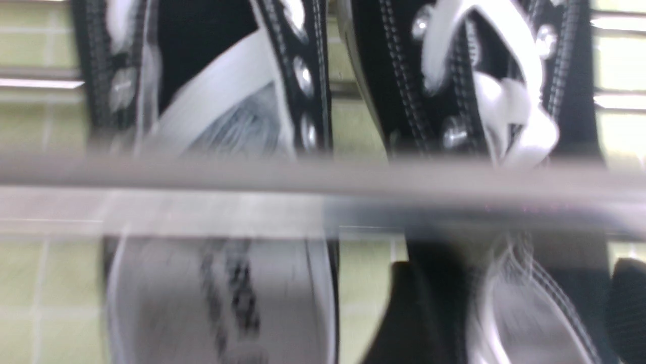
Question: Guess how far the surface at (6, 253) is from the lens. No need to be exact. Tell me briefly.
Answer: In camera coordinates, the surface at (6, 253) has a depth of 25 centimetres.

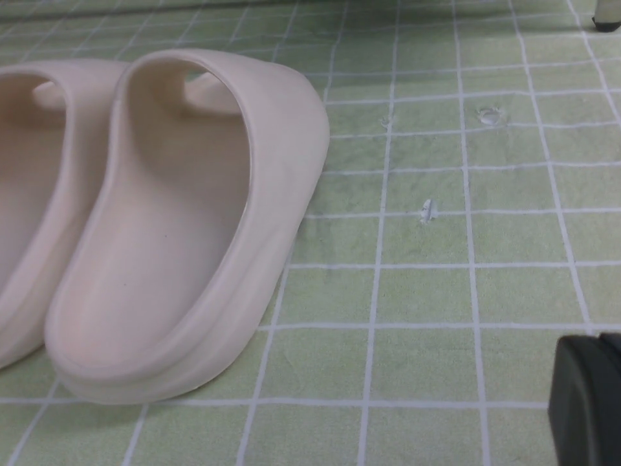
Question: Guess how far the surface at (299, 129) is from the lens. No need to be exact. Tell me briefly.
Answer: In camera coordinates, the surface at (299, 129) has a depth of 35 centimetres.

